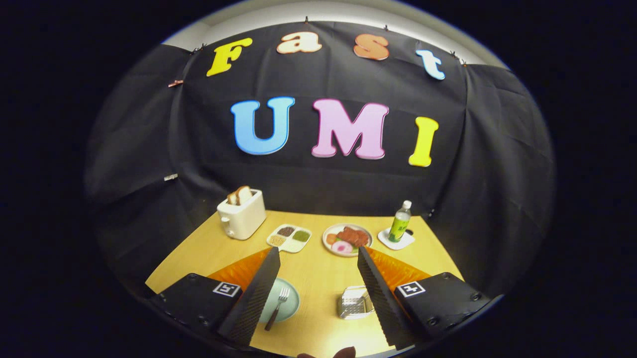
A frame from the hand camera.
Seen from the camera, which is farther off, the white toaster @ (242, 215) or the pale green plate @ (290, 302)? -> The white toaster
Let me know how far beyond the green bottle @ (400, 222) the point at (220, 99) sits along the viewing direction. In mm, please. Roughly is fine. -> 99 mm
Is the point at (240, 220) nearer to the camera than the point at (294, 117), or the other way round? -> The point at (240, 220)
